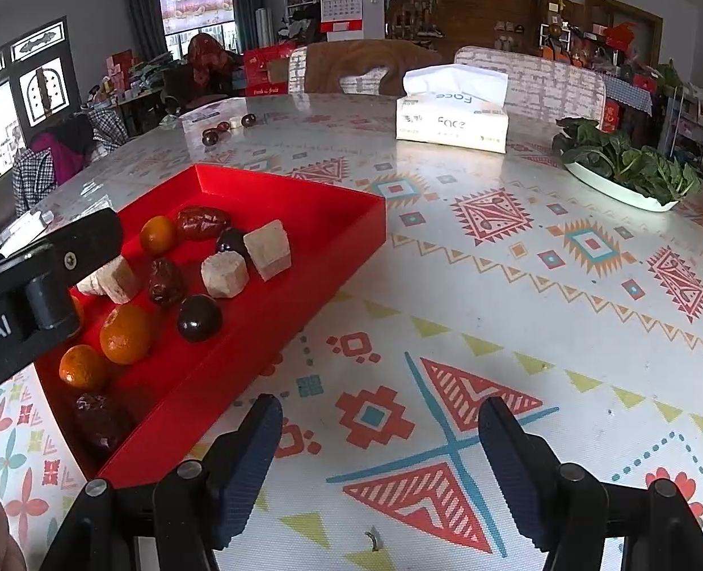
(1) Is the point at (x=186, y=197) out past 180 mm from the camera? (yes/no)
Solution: Yes.
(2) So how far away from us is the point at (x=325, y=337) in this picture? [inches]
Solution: Around 7.5 in.
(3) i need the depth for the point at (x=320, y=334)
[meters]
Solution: Around 0.191 m.
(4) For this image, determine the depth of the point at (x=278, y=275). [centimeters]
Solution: Around 22.6 cm.
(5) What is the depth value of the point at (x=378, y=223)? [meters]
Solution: Around 0.232 m.
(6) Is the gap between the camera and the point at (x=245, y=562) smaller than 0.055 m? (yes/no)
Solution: No.
